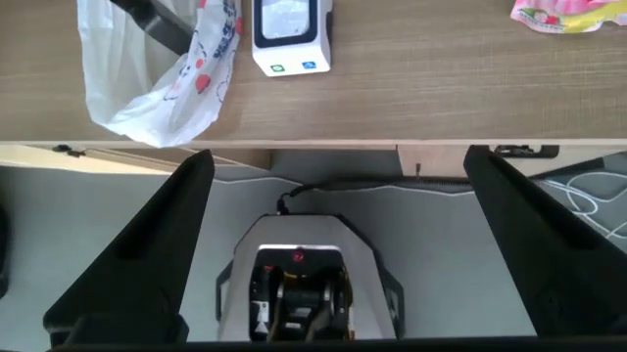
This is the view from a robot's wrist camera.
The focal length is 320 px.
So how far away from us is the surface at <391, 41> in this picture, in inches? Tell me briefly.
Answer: Depth: 16.5 inches.
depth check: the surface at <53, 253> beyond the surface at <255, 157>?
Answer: yes
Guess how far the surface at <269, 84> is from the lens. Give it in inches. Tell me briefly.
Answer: The camera is 18.1 inches from the surface at <269, 84>.
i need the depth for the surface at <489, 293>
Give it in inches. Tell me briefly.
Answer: The camera is 40.8 inches from the surface at <489, 293>.
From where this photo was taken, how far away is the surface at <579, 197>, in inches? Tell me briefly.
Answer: Roughly 39.0 inches.
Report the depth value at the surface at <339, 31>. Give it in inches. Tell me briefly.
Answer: 17.4 inches or so.
